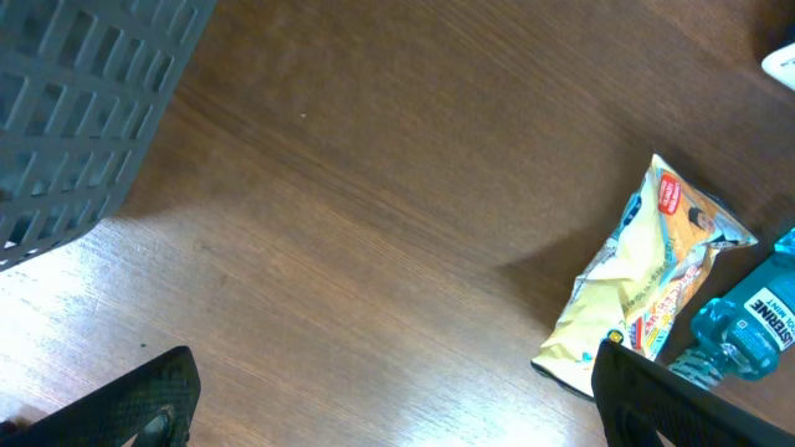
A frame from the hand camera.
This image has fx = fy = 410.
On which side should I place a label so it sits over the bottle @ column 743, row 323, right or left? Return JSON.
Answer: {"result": "right"}
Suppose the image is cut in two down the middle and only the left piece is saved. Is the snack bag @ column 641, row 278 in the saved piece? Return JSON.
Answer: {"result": "no"}
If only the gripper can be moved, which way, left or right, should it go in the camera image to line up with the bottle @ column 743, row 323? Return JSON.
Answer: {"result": "right"}
